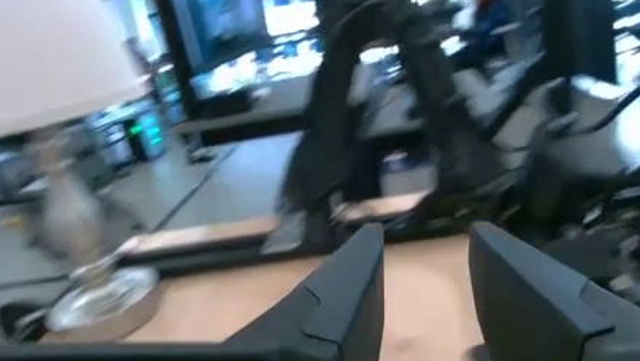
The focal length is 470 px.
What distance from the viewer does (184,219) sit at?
3.180 meters

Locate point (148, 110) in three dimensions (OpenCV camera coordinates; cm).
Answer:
(-187.3, -78.3, 544.4)

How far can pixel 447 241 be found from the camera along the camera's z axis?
0.681 meters

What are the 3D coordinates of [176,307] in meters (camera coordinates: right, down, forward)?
(-0.191, 0.171, 0.674)

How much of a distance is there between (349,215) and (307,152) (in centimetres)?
14.4

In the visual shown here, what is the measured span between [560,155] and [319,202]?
0.407 metres

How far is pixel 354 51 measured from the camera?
0.536m

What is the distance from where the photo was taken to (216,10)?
1196 millimetres

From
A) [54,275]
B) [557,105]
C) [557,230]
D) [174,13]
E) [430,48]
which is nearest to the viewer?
[557,230]

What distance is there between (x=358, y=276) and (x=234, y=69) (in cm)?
124.0

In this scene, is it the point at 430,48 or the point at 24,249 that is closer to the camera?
the point at 430,48

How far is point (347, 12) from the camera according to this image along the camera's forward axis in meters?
0.482

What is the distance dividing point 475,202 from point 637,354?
1.300 feet

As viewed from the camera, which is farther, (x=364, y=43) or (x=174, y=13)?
(x=174, y=13)

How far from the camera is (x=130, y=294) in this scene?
2.191ft

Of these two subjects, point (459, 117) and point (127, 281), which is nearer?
point (459, 117)

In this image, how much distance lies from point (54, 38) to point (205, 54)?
24.56 inches

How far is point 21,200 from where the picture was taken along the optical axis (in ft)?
14.466

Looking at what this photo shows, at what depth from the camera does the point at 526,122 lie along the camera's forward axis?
634 millimetres

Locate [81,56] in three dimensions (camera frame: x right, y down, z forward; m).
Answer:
(-0.250, -0.132, 0.525)

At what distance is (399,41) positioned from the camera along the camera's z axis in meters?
0.445

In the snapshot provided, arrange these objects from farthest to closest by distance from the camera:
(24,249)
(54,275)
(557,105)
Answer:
(24,249)
(54,275)
(557,105)

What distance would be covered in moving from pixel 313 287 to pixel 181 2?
108.3 centimetres
